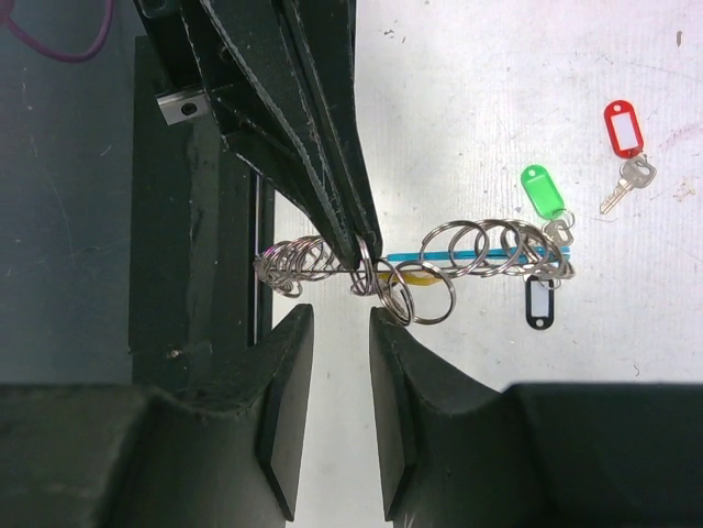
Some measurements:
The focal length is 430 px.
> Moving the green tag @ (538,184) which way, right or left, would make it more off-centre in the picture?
right
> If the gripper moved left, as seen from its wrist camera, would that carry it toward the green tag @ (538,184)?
no
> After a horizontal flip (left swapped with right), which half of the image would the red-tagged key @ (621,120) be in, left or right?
left
